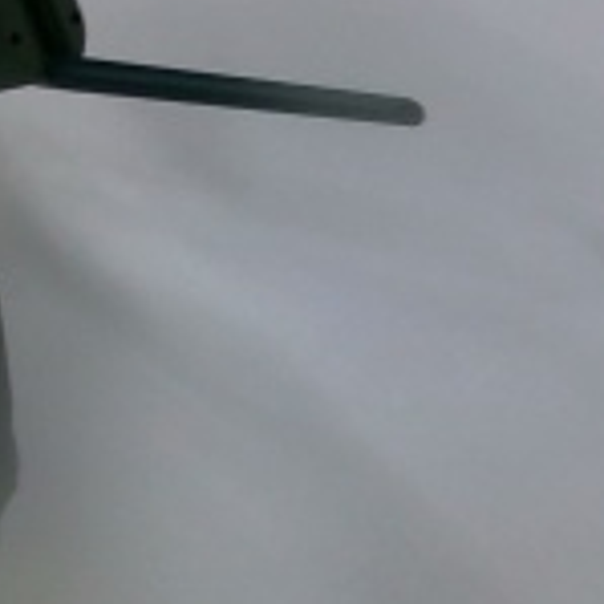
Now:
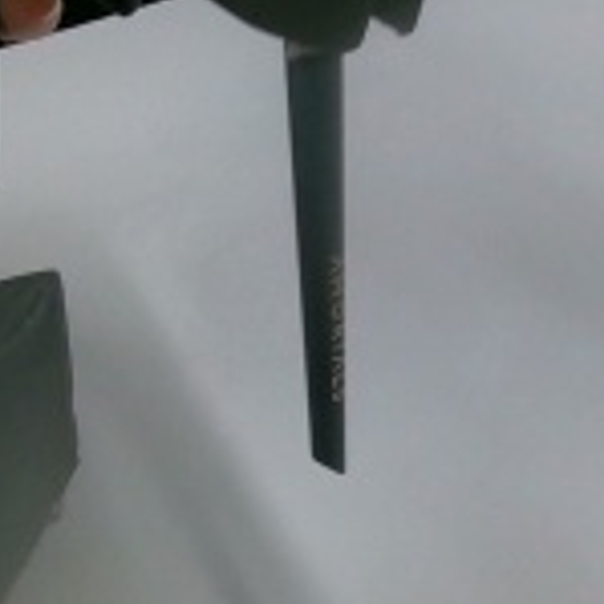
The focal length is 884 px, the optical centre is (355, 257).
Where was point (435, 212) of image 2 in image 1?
[215, 27]
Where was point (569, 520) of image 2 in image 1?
[296, 230]
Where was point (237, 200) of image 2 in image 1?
hidden
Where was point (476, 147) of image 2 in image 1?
out of view
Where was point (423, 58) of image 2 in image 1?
out of view
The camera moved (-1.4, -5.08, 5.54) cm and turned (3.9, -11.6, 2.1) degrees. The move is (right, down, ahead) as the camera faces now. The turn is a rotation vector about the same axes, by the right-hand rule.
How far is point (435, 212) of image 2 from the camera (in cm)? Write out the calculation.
Match in image 1: (215, 27)
Lens distortion: small
Without the rotation = (215, 27) rotated by (-3.9, 11.6, -2.1) degrees = (389, 95)
Shift in y = 95 − 212 = -117 px
Pixels from centre = 95 − 257 = -162 px
Depth = (focal length × move down − pixels from centre × move ahead) ÷ shift = (884 × (-5.08) − (-162) × 5.54) ÷ (-117) = (-4490.72 − (-897.48)) ÷ (-117) = -3593.24 ÷ (-117) = 30.7 cm
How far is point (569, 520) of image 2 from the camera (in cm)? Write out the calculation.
Match in image 1: (296, 230)
Lens distortion: small
Without the rotation = (296, 230) rotated by (-3.9, 11.6, -2.1) degrees = (476, 289)
Shift in y = 289 − 520 = -231 px
Pixels from centre = 289 − 257 = 32 px
Depth = (focal length × move down − pixels from centre × move ahead) ÷ shift = (884 × (-5.08) − 32 × 5.54) ÷ (-231) = (-4490.72 − 177.28) ÷ (-231) = -4668 ÷ (-231) = 20.2 cm
